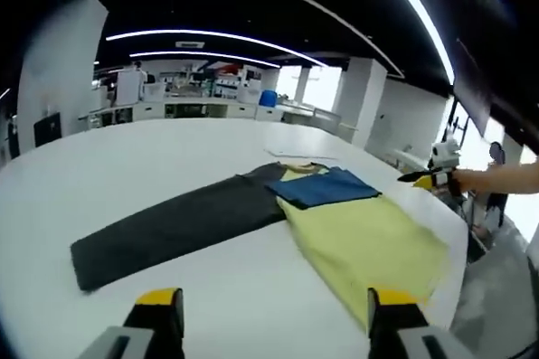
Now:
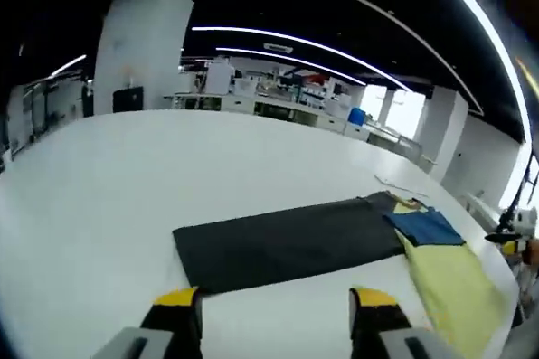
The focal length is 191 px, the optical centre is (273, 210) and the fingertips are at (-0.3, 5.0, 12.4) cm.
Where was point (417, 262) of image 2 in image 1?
[299, 225]
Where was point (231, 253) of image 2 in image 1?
[110, 252]
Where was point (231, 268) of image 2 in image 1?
[108, 265]
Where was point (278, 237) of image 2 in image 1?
[149, 229]
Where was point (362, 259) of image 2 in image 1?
[233, 232]
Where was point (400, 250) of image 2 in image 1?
[280, 217]
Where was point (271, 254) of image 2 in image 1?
[143, 244]
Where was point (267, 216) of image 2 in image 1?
[145, 211]
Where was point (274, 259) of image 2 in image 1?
[145, 249]
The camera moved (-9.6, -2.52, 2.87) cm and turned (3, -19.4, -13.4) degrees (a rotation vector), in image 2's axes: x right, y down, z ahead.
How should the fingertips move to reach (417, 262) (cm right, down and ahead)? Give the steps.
In image 1: (299, 225)
Lens distortion: too large to triangulate
Depth ≈ 22.4 cm
Right of the camera ≈ 22.2 cm
Down from the camera ≈ 8.1 cm
From the fingertips = (right, down, depth) − fingertips = (22.2, 8.1, 22.4) − (-0.3, 5.0, 12.4) = (22.5, 3.1, 10.0) cm
Between the fingers? no
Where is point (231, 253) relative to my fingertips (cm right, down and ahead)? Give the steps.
In image 1: (110, 252)
Lens distortion: too large to triangulate
Depth ≈ 19.5 cm
Right of the camera ≈ -4.4 cm
Down from the camera ≈ 4.6 cm
From the fingertips = (right, down, depth) − fingertips = (-4.4, 4.6, 19.5) − (-0.3, 5.0, 12.4) = (-4.1, -0.4, 7.1) cm
Between the fingers? no
